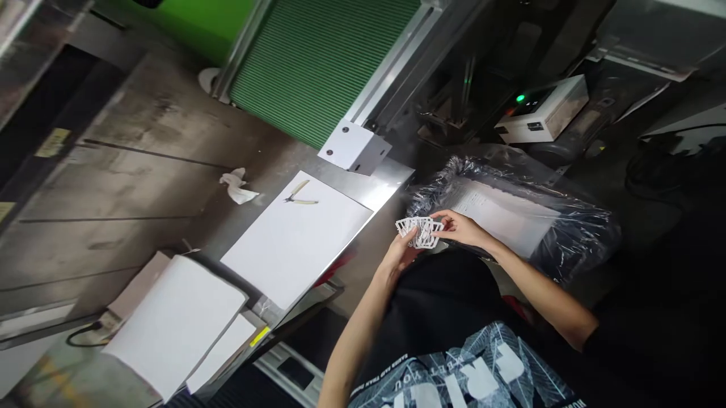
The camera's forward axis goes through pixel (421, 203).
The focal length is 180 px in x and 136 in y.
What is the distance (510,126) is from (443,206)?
0.523m

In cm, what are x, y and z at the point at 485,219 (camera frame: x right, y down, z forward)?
(27.9, 9.0, 78.5)

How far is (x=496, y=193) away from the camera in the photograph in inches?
30.46

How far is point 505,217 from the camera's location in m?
0.770

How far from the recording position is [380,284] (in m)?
0.367

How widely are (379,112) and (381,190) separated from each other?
27.8 cm

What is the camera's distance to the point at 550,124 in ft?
2.099

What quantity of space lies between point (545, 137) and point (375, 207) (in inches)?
28.25

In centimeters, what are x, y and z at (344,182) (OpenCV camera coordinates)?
(-23.6, -8.8, 55.3)

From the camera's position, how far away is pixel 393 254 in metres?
0.395

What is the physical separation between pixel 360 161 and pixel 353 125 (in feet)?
0.257

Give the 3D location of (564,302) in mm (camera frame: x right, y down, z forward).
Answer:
(228, 208, 287)

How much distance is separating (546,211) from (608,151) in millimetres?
879

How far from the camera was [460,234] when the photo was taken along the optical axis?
1.247ft

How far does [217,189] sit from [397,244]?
2.444 ft

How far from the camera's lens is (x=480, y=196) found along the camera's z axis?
0.772 metres

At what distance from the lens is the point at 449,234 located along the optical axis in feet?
1.266

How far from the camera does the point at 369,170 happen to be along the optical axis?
0.385 metres
